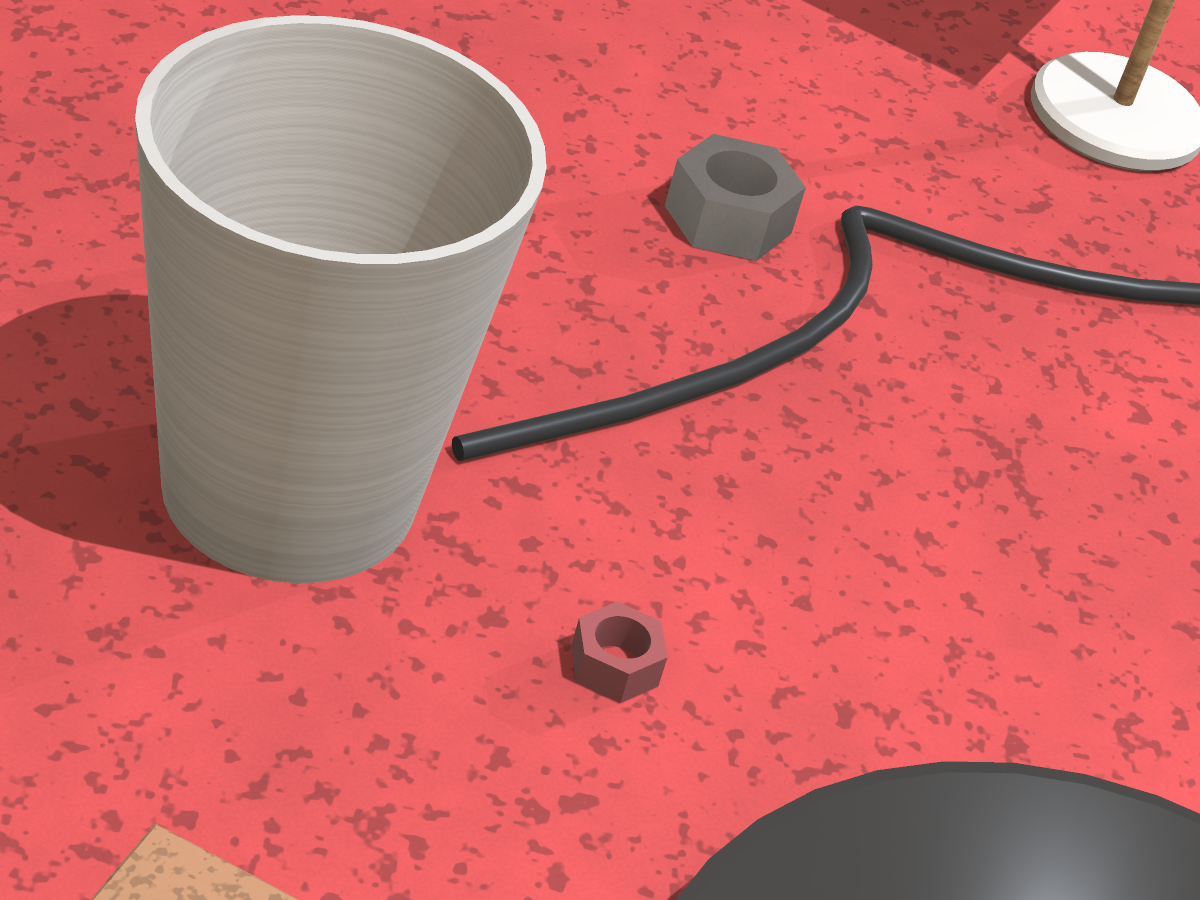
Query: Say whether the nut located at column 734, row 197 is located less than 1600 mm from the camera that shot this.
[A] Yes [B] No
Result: [A] Yes
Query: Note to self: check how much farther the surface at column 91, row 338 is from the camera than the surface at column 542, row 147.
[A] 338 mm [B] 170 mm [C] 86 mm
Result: [C] 86 mm
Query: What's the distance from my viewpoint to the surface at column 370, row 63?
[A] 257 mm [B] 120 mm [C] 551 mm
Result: [C] 551 mm
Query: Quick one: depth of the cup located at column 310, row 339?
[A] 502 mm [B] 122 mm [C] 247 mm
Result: [A] 502 mm
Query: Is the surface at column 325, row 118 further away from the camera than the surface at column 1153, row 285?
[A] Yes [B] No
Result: [B] No
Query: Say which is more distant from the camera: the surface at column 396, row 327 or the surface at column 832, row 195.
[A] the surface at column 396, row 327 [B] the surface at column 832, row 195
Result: [B] the surface at column 832, row 195
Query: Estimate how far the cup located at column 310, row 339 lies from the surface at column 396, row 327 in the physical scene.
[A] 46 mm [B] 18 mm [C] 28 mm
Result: [B] 18 mm
